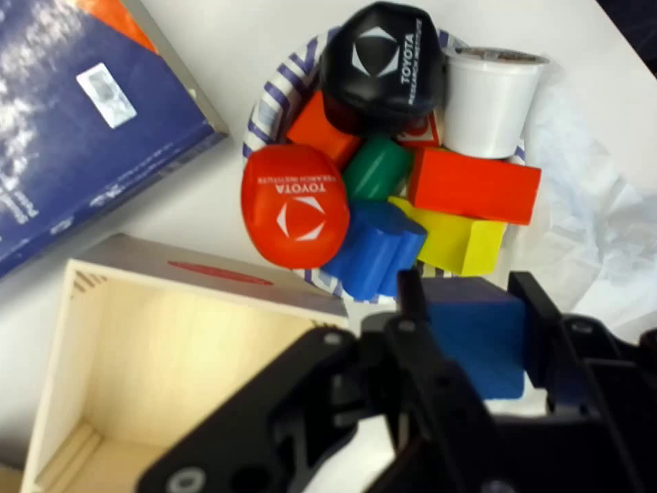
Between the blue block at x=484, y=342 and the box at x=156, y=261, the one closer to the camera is the blue block.
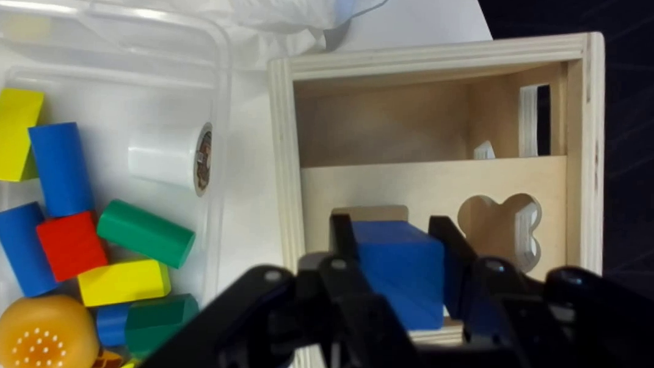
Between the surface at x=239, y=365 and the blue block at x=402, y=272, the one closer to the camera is the surface at x=239, y=365.
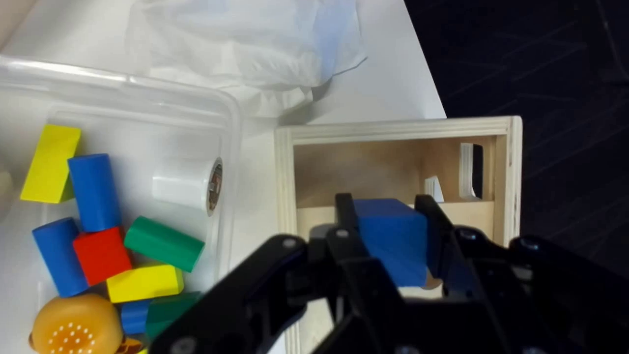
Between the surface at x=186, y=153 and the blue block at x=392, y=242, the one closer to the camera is the blue block at x=392, y=242.
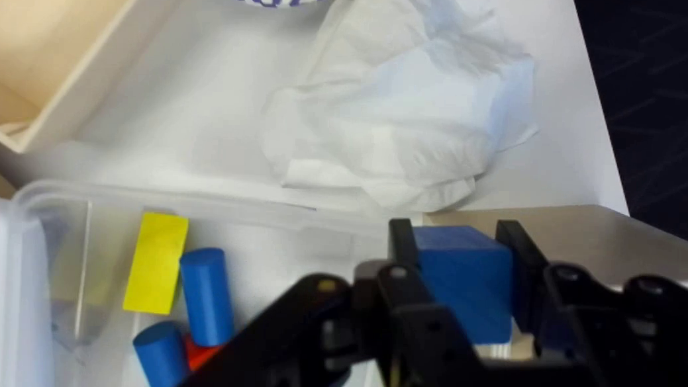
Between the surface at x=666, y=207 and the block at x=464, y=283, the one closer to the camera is the block at x=464, y=283.
